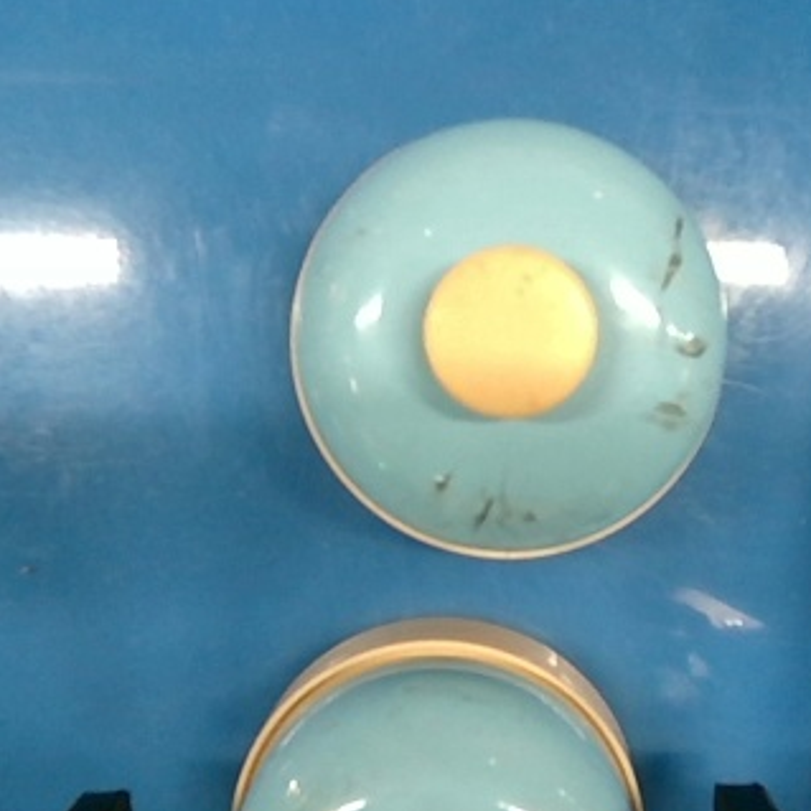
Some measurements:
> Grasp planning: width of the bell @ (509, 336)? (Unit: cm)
6
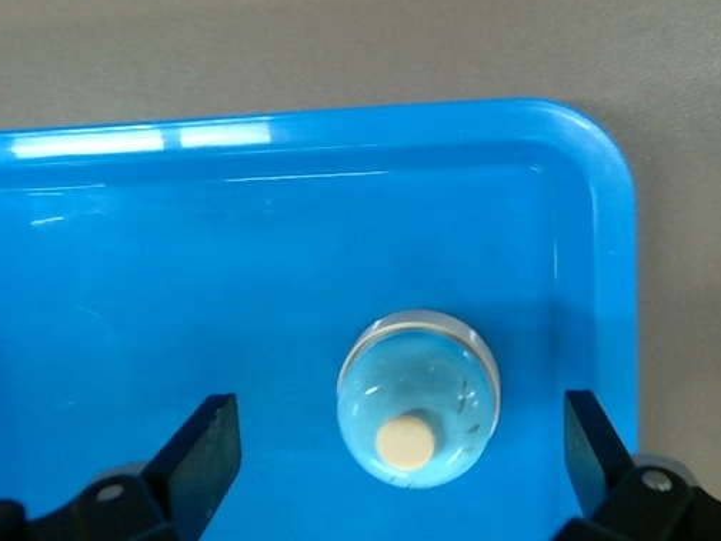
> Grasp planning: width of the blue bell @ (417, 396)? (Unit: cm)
6
